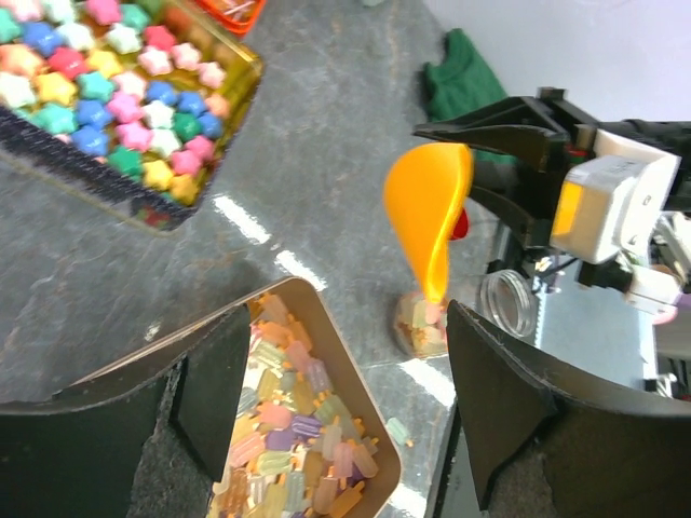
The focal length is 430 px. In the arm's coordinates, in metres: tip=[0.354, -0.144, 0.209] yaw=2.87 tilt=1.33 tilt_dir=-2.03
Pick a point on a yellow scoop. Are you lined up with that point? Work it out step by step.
Yellow scoop: at (430, 178)
Going straight down, the gripper lands at: (177, 374)
Offset right in the image ≈ 0.046 m
Offset up in the image ≈ 0.072 m
Image right, in the arm's axes = (cos(yaw), sin(yaw)) = (cos(2.87), sin(2.87)) = (-0.963, 0.268)
Image up, in the arm's axes = (-sin(yaw), cos(yaw)) = (-0.268, -0.963)
Move = offset right × image right + offset up × image up = 0.046 × (-0.963, 0.268) + 0.072 × (-0.268, -0.963) = (-0.064, -0.057) m
Target = tip + move = (0.354, -0.144) + (-0.064, -0.057) = (0.290, -0.201) m
Distance to move = √((-0.064)² + (-0.057)²) = 0.086 m
Lined up (within 0.02 m)? 0.086 ≥ 0.02, so no
